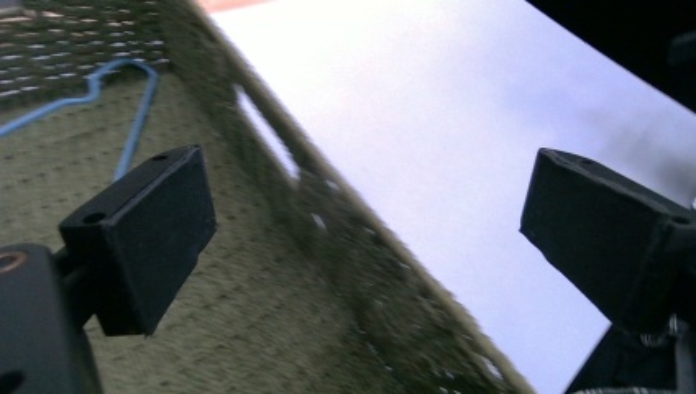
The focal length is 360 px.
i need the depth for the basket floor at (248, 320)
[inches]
Roughly 9 inches.
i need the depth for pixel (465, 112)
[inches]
Roughly 16 inches.
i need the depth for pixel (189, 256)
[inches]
Roughly 3 inches.
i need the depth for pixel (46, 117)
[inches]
Roughly 11 inches.
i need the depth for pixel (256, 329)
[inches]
Roughly 9 inches.
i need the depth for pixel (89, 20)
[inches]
Roughly 11 inches.
